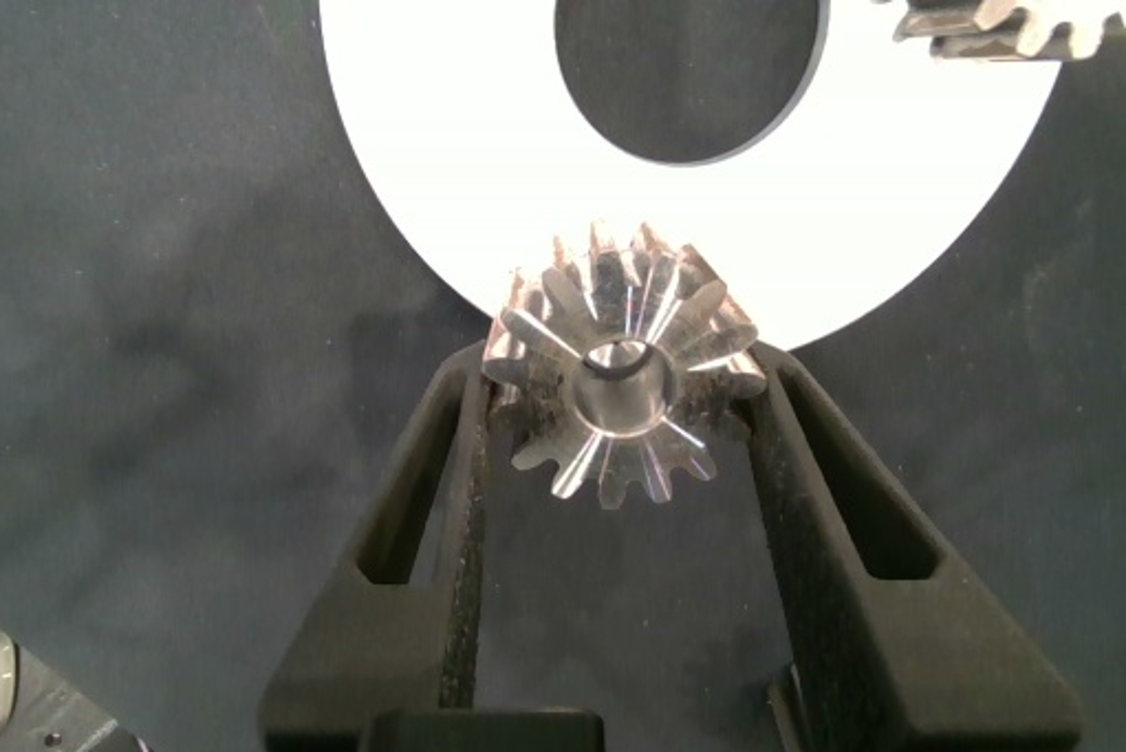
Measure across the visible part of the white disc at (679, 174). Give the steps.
Actual span ~ 12.9 cm
Edges: (364, 174), (1005, 174)
Apparent span = 1005 - 364 = 641 px
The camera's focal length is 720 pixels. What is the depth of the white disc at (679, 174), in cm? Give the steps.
Distance = focal length * actual span / apparent span = 720 * 12.9 / 641 = 14.5 cm
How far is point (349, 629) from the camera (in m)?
0.071
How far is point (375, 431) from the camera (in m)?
0.177
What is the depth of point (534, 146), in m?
0.145
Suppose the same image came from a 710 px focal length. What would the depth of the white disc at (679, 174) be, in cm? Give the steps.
Distance = focal length * actual span / apparent span = 710 * 12.9 / 641 = 14.3 cm
